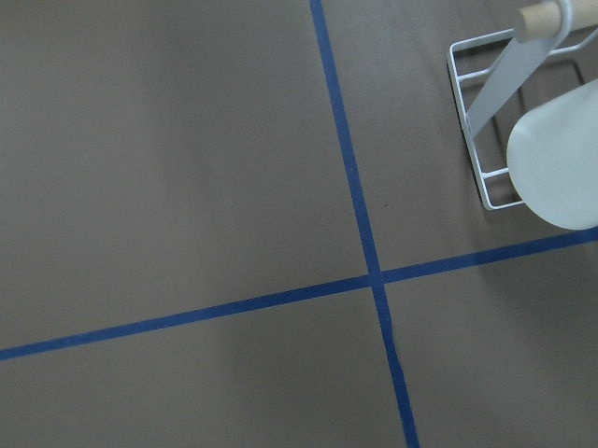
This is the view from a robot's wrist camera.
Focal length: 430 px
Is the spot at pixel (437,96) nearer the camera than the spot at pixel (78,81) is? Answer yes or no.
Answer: yes
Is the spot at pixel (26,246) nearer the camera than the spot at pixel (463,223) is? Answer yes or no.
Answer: no
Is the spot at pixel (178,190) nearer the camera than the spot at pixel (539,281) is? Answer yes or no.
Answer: no
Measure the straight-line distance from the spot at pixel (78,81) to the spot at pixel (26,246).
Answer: 162 mm
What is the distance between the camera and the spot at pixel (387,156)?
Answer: 349 mm
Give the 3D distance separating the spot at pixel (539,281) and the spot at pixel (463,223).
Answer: 69 mm
